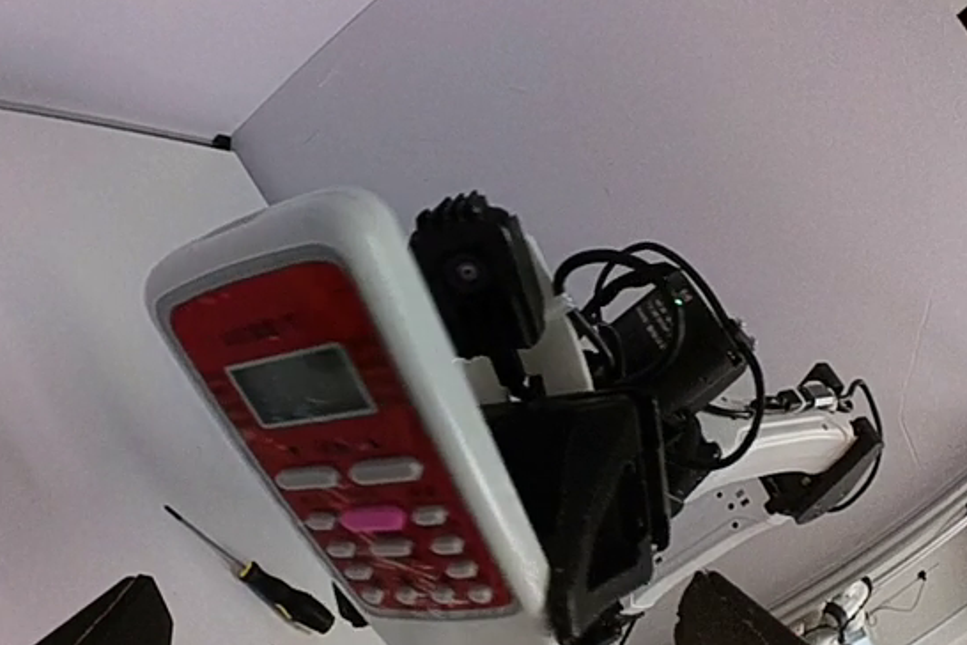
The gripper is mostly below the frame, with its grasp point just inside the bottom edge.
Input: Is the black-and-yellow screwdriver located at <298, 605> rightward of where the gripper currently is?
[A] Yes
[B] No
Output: B
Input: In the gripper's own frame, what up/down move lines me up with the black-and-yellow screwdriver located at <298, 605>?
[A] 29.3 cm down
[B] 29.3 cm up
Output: A
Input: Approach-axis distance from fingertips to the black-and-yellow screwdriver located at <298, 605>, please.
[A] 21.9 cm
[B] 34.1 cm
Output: A
